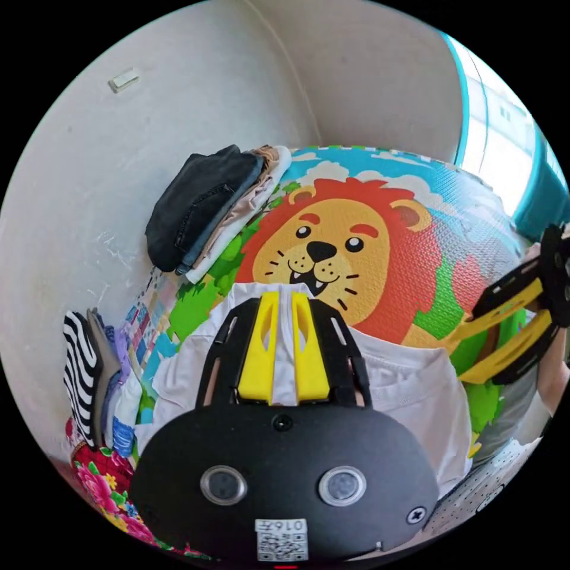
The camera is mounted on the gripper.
estimated depth of the point at (x=305, y=250):
32.3 cm
d_depth(the point at (x=391, y=283), the point at (x=234, y=356)):
16.3 cm
the point at (x=200, y=259) z distance from camera:
40.0 cm
camera-nearest of the point at (x=298, y=154) and the point at (x=264, y=244):
the point at (x=264, y=244)
